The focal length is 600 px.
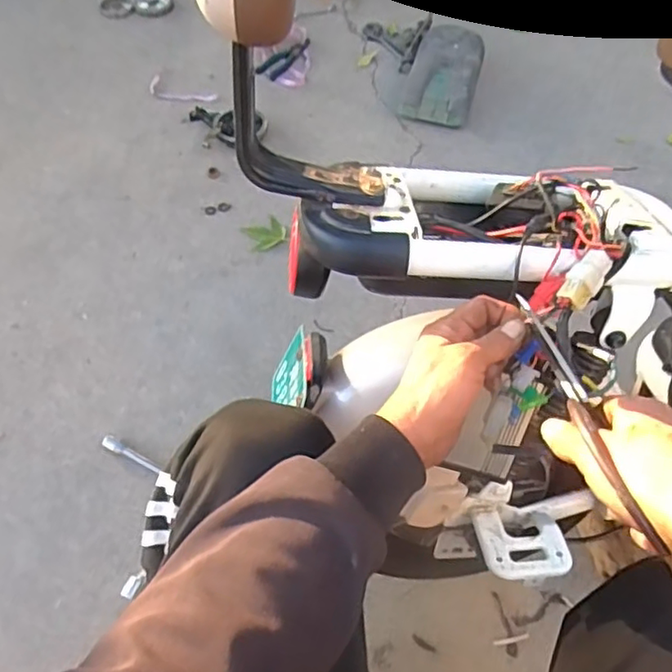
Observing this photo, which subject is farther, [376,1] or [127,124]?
[376,1]

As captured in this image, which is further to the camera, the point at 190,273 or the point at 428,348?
the point at 190,273

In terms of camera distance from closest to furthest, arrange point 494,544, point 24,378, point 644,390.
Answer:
point 494,544
point 644,390
point 24,378

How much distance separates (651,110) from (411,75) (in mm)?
591

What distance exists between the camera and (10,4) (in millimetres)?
1774

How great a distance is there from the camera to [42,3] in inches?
69.91

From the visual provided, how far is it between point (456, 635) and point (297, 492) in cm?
59.0

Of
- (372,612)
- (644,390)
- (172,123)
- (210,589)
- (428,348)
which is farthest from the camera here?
(172,123)

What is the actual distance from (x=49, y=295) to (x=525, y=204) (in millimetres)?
943

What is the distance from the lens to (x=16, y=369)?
1.070m

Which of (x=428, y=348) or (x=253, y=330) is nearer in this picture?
(x=428, y=348)

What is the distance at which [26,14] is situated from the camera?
1757mm

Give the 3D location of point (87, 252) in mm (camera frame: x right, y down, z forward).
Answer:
(-502, -169, 1217)

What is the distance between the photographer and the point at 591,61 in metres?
1.549

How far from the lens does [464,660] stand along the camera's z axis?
817mm

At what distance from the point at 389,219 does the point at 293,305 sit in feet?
2.167

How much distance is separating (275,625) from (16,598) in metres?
0.683

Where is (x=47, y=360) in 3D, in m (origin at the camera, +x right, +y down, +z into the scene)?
(-0.518, 0.043, 1.082)

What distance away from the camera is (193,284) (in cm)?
118.3

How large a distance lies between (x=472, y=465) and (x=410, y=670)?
1.396 feet

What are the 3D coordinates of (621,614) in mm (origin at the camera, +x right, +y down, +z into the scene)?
(246, 240, 520)

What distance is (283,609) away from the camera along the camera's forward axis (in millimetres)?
332

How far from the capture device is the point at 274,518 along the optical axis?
368 mm
